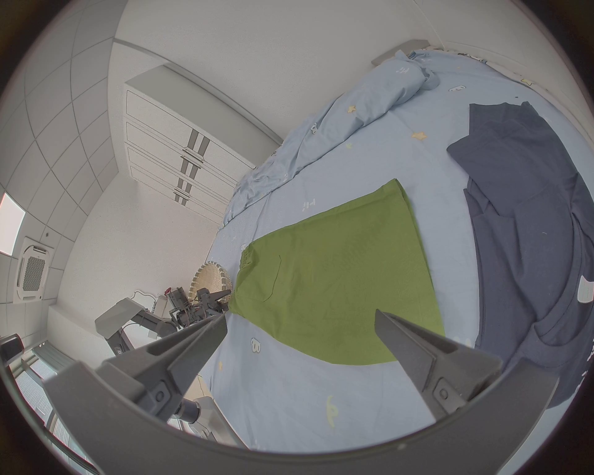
Input: Is it the spot at (345,120) or the spot at (250,369) that's farther from the camera?
Output: The spot at (345,120) is further away.
Input: Which is more close to camera, the spot at (323,196) or the spot at (308,303)?
Output: The spot at (308,303) sits closer.
Input: Tell me the distance from the viewpoint to the spot at (171,256). I need it in cm. Roughly is fine.
Output: Maybe 248 cm.
